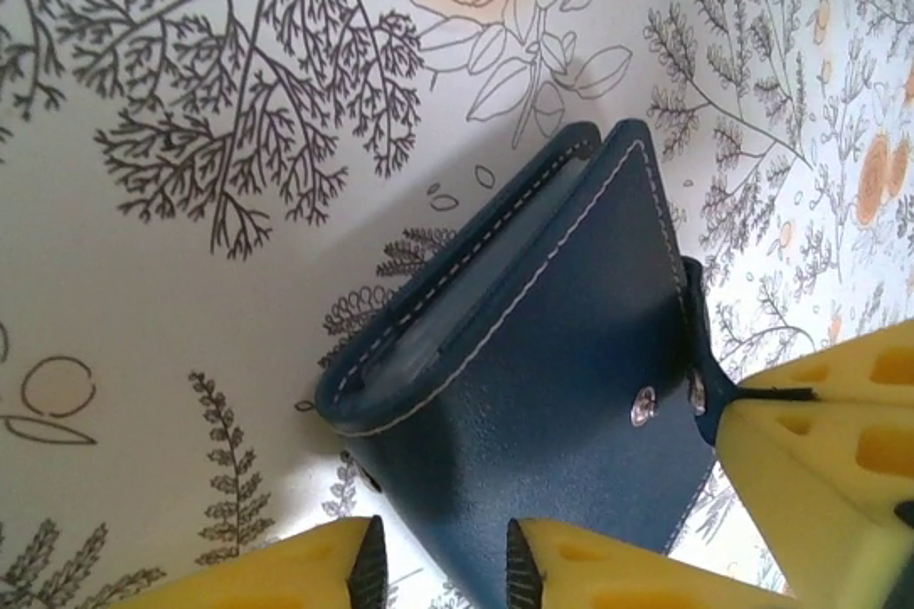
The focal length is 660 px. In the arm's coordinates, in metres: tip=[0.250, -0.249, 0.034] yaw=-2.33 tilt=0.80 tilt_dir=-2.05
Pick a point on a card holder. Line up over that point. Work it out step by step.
Card holder: pixel (517, 382)
Where the gripper would land: (407, 523)
Gap right in the picture ≈ 0.018 m
Gap up in the picture ≈ 0.020 m
Picture right, in the arm's axes = (cos(yaw), sin(yaw)) = (cos(-2.33), sin(-2.33)) = (-0.688, -0.725)
Picture up, in the arm's axes = (-sin(yaw), cos(yaw)) = (0.725, -0.688)
Move = gap right × picture right + gap up × picture up = 0.018 × (-0.688, -0.725) + 0.020 × (0.725, -0.688) = (0.002, -0.027) m
Target = tip + move = (0.250, -0.249) + (0.002, -0.027) = (0.252, -0.276) m
Length of the move = √(0.002² + (-0.027)²) = 0.027 m
Lined up before moving (within 0.02 m)? 0.027 ≥ 0.02, so no
